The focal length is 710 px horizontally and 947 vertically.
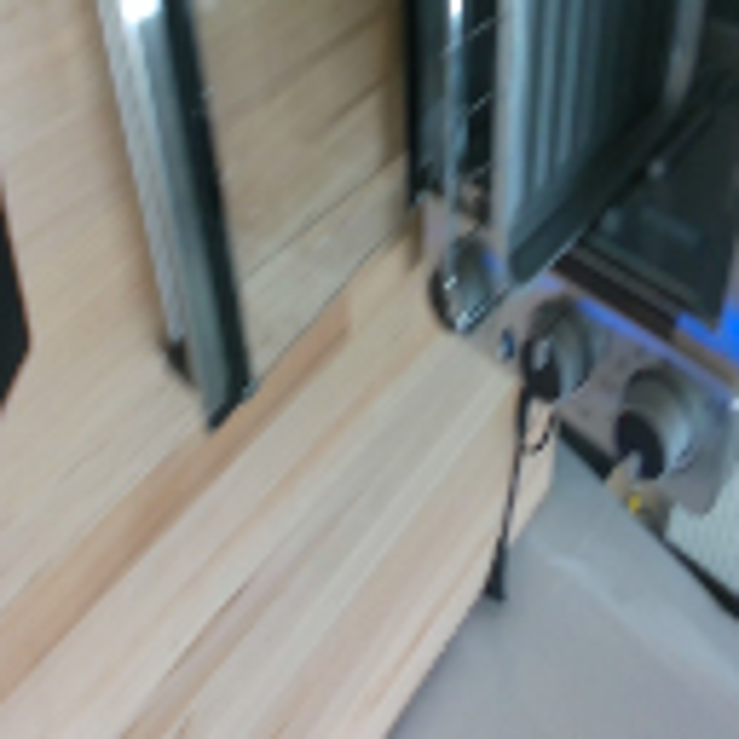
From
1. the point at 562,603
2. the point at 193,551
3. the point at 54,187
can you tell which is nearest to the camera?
the point at 54,187

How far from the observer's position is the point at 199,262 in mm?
310

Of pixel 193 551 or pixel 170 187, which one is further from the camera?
pixel 193 551

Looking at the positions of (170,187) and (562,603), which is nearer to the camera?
(170,187)

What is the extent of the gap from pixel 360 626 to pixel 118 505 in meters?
0.284

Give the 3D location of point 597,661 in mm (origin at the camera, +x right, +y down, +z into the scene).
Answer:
(239, 231, 757)

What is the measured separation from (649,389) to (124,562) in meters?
0.277

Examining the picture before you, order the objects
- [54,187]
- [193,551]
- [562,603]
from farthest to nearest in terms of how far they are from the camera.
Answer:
1. [562,603]
2. [193,551]
3. [54,187]

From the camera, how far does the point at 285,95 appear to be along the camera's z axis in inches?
13.57

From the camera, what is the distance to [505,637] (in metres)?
0.771

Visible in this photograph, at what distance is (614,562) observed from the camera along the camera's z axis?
81.0 cm

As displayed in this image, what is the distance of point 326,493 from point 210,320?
0.195 m

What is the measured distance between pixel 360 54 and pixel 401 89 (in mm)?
39

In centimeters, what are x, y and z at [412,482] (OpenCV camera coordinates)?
(3.5, 7.0, 58.2)

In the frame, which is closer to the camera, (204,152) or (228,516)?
(204,152)

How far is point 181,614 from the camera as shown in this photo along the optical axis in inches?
16.67

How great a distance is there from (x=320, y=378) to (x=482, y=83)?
0.533ft

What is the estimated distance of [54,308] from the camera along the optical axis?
30.0 cm

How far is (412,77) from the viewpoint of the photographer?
402 millimetres

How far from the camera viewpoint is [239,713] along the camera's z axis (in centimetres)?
50.2

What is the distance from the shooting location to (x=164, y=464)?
0.375 m

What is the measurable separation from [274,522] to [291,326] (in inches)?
4.38

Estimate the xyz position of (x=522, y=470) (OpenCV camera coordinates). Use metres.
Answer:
(0.161, 0.082, 0.756)
